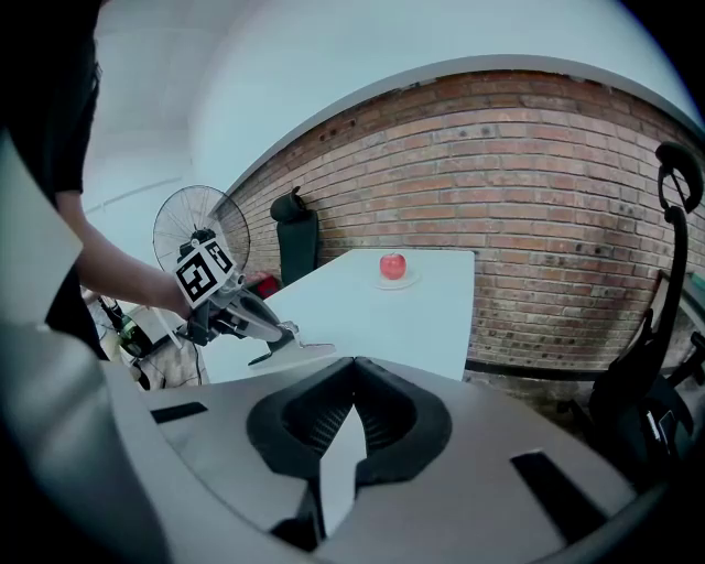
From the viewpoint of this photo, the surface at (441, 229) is 64.0 cm away.
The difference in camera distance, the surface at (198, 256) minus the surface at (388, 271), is -31.1 cm.
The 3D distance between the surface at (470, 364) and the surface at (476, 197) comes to 90.8 cm.
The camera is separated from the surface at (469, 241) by 59.2 cm.
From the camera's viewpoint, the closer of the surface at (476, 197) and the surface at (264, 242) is the surface at (476, 197).
